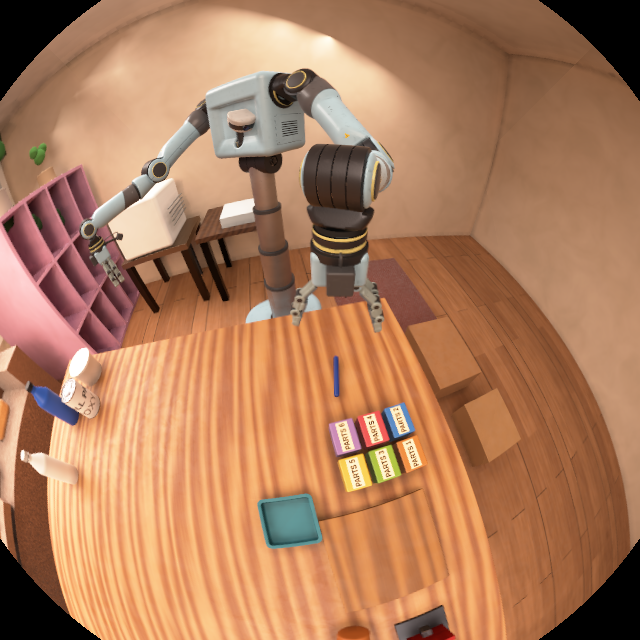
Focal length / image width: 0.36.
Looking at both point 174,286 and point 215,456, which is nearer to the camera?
point 215,456

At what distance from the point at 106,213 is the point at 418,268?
7.771ft

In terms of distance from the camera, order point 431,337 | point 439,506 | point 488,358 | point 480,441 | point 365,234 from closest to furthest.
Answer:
point 365,234, point 439,506, point 480,441, point 431,337, point 488,358

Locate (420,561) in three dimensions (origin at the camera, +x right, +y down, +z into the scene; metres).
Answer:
(0.216, 0.518, 0.272)

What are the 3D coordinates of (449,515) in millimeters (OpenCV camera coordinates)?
(299, 452, 345)

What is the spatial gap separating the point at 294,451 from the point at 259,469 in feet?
0.31

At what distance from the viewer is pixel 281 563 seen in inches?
11.73

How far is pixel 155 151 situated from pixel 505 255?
379.0 cm

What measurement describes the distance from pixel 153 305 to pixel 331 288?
2.16 metres

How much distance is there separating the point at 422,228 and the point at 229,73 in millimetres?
2563

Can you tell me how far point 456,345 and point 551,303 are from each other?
166.2cm

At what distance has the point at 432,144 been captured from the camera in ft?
5.50

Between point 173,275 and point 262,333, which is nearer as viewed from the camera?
point 262,333

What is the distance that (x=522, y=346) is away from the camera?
1.50m

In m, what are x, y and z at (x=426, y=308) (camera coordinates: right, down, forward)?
(0.874, -0.094, 1.781)

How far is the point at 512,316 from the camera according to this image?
171.9 cm

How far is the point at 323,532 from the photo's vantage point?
34.2cm

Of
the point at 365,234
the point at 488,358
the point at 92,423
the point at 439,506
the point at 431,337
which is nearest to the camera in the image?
the point at 365,234

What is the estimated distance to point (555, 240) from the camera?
138.7cm

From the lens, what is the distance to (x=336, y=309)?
758 mm

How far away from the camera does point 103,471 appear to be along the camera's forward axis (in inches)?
14.58

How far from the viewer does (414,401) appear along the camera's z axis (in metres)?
0.55
